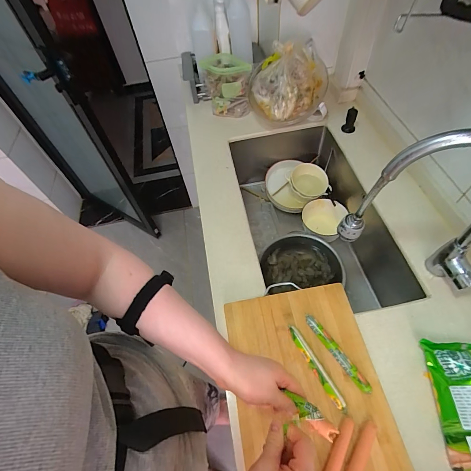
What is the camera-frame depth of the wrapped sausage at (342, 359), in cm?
51.2
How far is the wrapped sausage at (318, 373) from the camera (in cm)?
50.2
